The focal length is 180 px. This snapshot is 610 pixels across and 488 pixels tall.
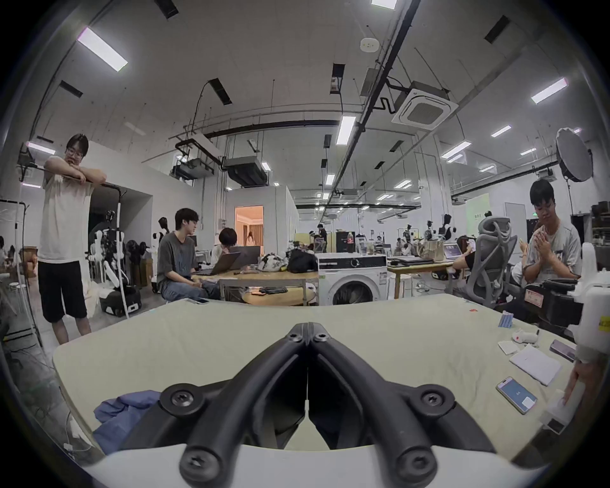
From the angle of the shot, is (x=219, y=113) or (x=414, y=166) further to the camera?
(x=414, y=166)

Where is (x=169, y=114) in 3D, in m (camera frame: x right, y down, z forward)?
(-4.479, -4.287, 3.780)

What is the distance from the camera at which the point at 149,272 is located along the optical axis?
3329 mm

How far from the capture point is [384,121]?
5010 millimetres

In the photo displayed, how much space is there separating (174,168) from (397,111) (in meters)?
6.162

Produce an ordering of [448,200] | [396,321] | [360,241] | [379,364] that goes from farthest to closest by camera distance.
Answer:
[448,200]
[360,241]
[396,321]
[379,364]

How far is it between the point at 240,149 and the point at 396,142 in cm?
648.6

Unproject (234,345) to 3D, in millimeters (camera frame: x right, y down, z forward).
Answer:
(-280, 399, 608)

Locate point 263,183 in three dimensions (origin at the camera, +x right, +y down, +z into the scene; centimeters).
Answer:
(-152.9, -224.2, 627.6)

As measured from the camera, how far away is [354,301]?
1476mm

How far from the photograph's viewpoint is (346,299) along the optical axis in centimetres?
146.6

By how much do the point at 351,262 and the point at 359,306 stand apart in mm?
427

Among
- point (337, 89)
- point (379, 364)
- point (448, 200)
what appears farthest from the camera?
point (448, 200)

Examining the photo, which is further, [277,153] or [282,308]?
[277,153]

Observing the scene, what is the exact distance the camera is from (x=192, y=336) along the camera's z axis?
620 millimetres

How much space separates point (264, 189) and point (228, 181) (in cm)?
154.2

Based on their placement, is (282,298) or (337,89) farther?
(337,89)

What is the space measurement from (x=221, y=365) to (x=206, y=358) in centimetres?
7.3

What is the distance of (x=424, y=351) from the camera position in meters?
0.482

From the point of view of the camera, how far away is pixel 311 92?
392.6 cm

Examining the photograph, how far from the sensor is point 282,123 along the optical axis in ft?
11.381

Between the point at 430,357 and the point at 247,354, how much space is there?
2.109 feet

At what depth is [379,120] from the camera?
5.007 meters
